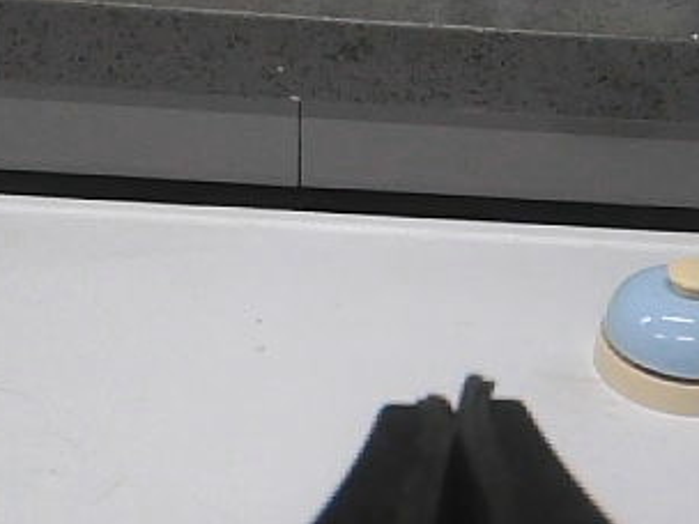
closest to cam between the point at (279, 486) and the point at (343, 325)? The point at (279, 486).
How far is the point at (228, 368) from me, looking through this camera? 43.0 centimetres.
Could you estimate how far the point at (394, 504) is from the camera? 9.8 centimetres.
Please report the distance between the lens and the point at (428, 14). 49.5 centimetres.
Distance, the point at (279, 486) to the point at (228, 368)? 6.8 centimetres.
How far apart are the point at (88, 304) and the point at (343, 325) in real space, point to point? 10.3 centimetres.
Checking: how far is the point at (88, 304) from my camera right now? 46.5 centimetres.
